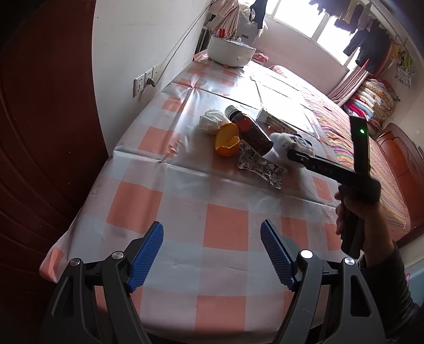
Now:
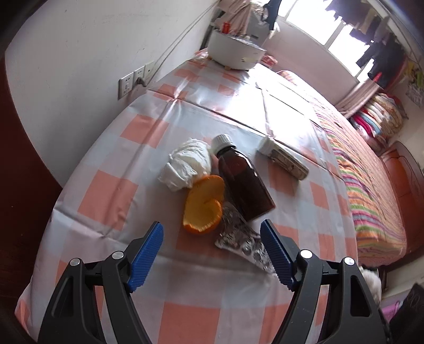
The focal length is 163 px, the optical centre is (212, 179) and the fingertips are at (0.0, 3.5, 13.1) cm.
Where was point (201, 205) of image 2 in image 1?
[225, 142]
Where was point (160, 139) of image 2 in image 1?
[189, 110]
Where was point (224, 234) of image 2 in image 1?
[242, 161]
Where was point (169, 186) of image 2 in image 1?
[205, 128]
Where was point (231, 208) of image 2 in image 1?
[245, 144]
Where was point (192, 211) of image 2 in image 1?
[221, 142]
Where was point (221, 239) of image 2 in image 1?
[241, 164]
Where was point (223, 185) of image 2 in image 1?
[238, 132]
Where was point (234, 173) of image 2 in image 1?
[243, 127]
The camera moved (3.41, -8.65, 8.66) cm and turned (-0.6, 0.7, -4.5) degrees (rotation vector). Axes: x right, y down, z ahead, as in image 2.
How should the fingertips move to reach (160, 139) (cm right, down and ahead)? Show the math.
In image 1: (189, 110)
Lens distortion: too large to triangulate
Depth: about 20.8 cm
Right of the camera: about -7.0 cm
Down from the camera: about -5.5 cm
Offset = (right, down, depth) - fingertips = (-7.0, -5.5, 20.8) - (0.0, 3.5, 13.1) = (-7.0, -9.0, 7.7) cm
Between the fingers? no
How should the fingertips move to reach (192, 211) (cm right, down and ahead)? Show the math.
In image 1: (221, 142)
Lens distortion: small
With the camera's turn undone = (221, 142) rotated by (0.6, -0.7, 4.5) degrees = (222, 141)
Disparity in y = 141 - 211 = -70 px
Pixels from centre = 141 - 179 = -38 px
Depth = (focal length * move down - pixels from centre * move ahead) / disparity = (163 * (-8.65) - (-38) * 8.66) / (-70) = (-1409.95 - (-329.08)) / (-70) = -1080.87 / (-70) = 15.4 cm
Right of the camera = (x - centre x) * depth / focal length = (192 - 212) * 15.4 / 163 = -1.9 cm
Down from the camera = (y - centre y) * depth / focal length = (211 - 179) * 15.4 / 163 = 3.0 cm
Offset = (right, down, depth) - fingertips = (-1.9, 3.0, 15.4) - (0.0, 3.5, 13.1) = (-1.9, -0.5, 2.3) cm
Between the fingers? no
